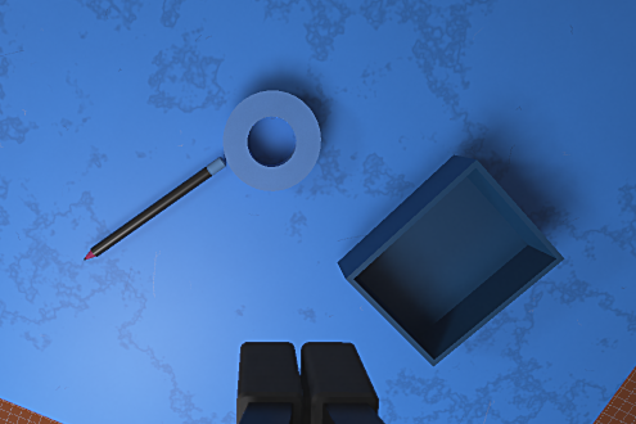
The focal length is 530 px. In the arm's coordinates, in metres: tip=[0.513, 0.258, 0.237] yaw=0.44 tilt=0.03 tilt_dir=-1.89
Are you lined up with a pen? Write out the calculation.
Pen: pixel (157, 207)
Going straight down, the gripper lands at: (274, 189)
Error right in the picture ≈ -0.082 m
Error up in the picture ≈ -0.012 m
Picture right, in the arm's axes = (cos(yaw), sin(yaw)) = (cos(0.44), sin(0.44)) = (0.905, 0.426)
Picture up, in the arm's axes = (-sin(yaw), cos(yaw)) = (-0.426, 0.905)
Move = error right × picture right + error up × picture up = -0.082 × (0.905, 0.426) + (-0.012) × (-0.426, 0.905) = (-0.069, -0.046) m
Target = tip + move = (0.513, 0.258) + (-0.069, -0.046) = (0.444, 0.212) m
Distance to move = √((-0.069)² + (-0.046)²) = 0.083 m
Lined up (within 0.02 m)? 0.083 ≥ 0.02, so no
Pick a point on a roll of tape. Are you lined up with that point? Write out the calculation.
Roll of tape: pixel (300, 156)
Going straight down, the gripper lands at: (274, 189)
Error right in the picture ≈ 0.016 m
Error up in the picture ≈ 0.024 m
Picture right, in the arm's axes = (cos(yaw), sin(yaw)) = (cos(0.44), sin(0.44)) = (0.905, 0.426)
Picture up, in the arm's axes = (-sin(yaw), cos(yaw)) = (-0.426, 0.905)
Move = error right × picture right + error up × picture up = 0.016 × (0.905, 0.426) + 0.024 × (-0.426, 0.905) = (0.004, 0.029) m
Target = tip + move = (0.513, 0.258) + (0.004, 0.029) = (0.517, 0.287) m
Distance to move = √(0.004² + 0.029²) = 0.029 m
Lined up (within 0.02 m)? 0.029 ≥ 0.02, so no
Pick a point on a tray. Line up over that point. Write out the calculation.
Tray: pixel (449, 258)
Going straight down, the gripper lands at: (274, 189)
Error right in the picture ≈ 0.125 m
Error up in the picture ≈ -0.049 m
Picture right, in the arm's axes = (cos(yaw), sin(yaw)) = (cos(0.44), sin(0.44)) = (0.905, 0.426)
Picture up, in the arm's axes = (-sin(yaw), cos(yaw)) = (-0.426, 0.905)
Move = error right × picture right + error up × picture up = 0.125 × (0.905, 0.426) + (-0.049) × (-0.426, 0.905) = (0.134, 0.009) m
Target = tip + move = (0.513, 0.258) + (0.134, 0.009) = (0.647, 0.267) m
Distance to move = √(0.134² + 0.009²) = 0.134 m
Lined up to begin with (within 0.02 m)? 0.134 ≥ 0.02, so no
